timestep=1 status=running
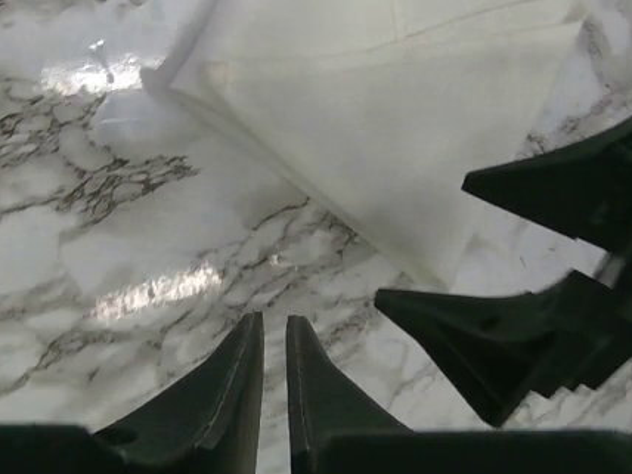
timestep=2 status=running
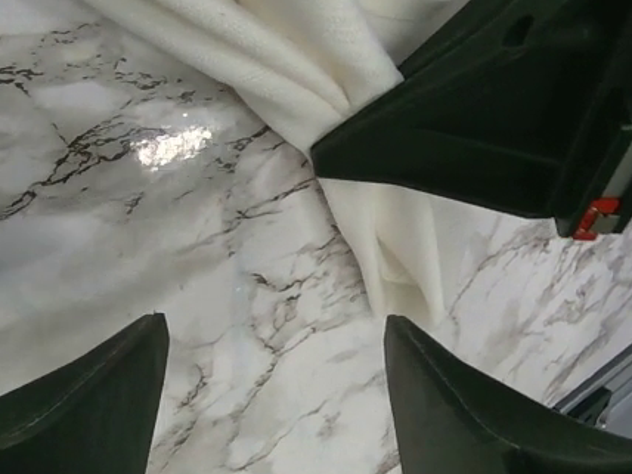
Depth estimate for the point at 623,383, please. 62.2 centimeters
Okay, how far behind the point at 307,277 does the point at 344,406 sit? 5.5 centimeters
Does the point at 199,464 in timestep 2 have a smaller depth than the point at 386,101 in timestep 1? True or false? true
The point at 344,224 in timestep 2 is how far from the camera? 22.8 centimeters
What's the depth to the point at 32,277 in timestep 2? 16.4 centimeters
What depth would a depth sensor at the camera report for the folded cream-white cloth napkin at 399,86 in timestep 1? 35.7 centimeters
